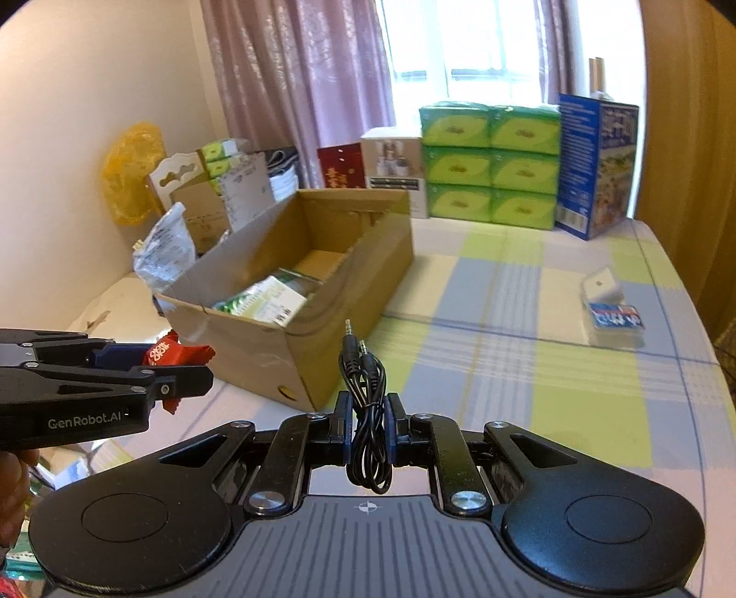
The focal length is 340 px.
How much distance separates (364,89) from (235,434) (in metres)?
1.70

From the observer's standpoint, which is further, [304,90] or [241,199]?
[304,90]

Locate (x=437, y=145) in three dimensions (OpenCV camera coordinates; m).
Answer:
(0.134, -0.328, 0.586)

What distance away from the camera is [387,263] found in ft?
1.54

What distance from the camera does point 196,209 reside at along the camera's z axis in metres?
1.16

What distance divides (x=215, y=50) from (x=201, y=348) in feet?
6.85

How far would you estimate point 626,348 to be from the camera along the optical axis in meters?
0.36

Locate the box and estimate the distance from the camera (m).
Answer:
[294, 363], 0.306 m

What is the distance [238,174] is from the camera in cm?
120.9

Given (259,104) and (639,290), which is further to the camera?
(259,104)

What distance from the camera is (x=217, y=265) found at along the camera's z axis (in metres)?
0.45

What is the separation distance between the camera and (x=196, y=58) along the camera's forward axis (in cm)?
146.4

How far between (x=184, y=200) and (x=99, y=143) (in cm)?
67.4

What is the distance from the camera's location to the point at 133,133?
1.16 metres

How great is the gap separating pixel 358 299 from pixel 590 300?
32.0 centimetres

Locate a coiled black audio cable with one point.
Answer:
(365, 414)

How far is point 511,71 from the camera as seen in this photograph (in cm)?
120.1

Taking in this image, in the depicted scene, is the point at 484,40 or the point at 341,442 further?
the point at 484,40

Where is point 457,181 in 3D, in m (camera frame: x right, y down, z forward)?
(0.178, -0.269, 0.626)
